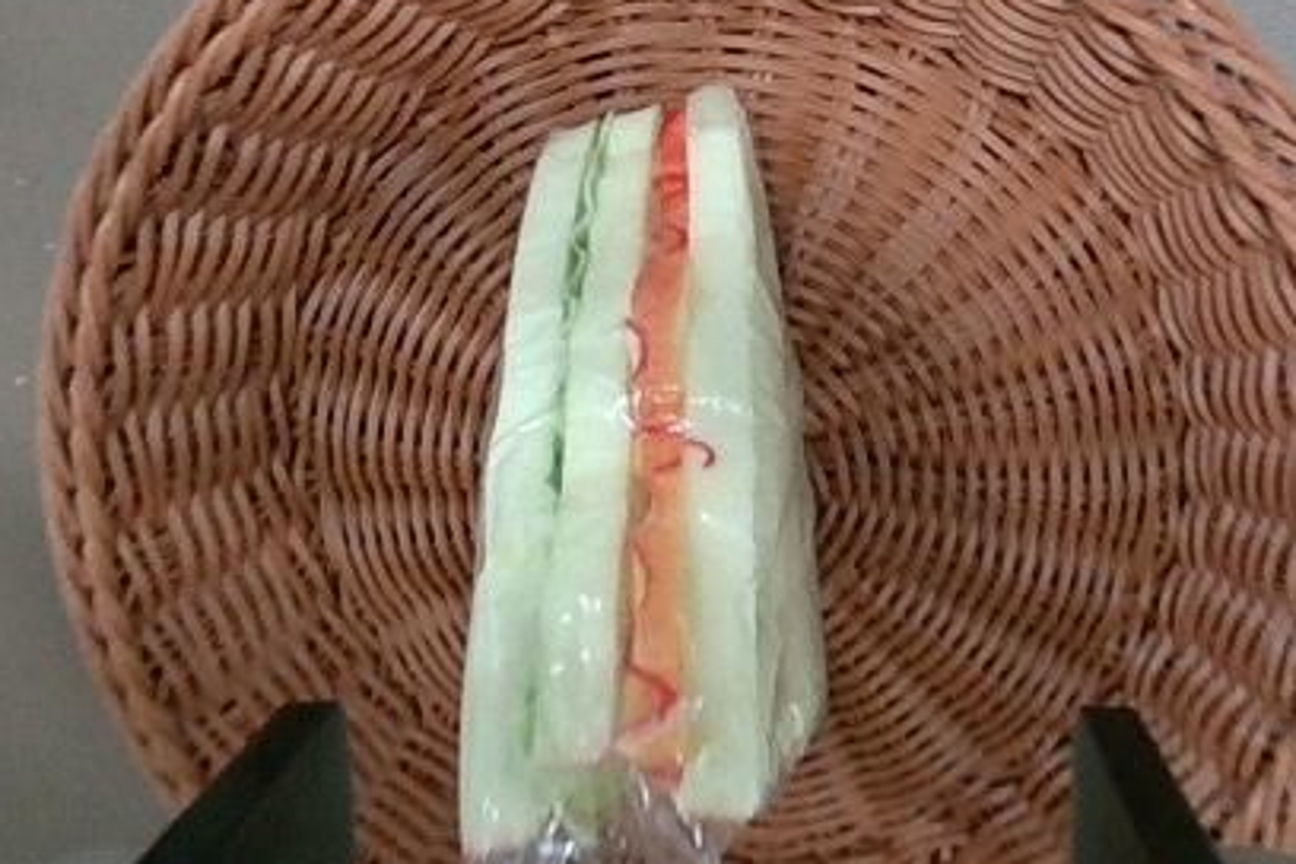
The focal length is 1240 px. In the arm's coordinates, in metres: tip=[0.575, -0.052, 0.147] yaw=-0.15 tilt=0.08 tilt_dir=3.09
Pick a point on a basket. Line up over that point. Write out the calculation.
Basket: at (1122, 411)
Where the gripper would land: (758, 605)
Gap right in the picture: about 0.075 m
Gap up in the picture: about 0.010 m
Picture right, in the arm's axes = (cos(yaw), sin(yaw)) = (cos(-0.15), sin(-0.15)) = (0.989, -0.149)
Picture up, in the arm's axes = (-sin(yaw), cos(yaw)) = (0.149, 0.989)
Move = gap right * picture right + gap up * picture up = 0.075 * (0.989, -0.149) + 0.010 * (0.149, 0.989) = (0.076, -0.001) m
New position = tip + move = (0.575, -0.052) + (0.076, -0.001) = (0.651, -0.053) m
Length of the move = sqrt(0.076^2 + (-0.001)^2) = 0.076 m
Already lined up (within 0.02 m)? 0.076 >= 0.02, so no
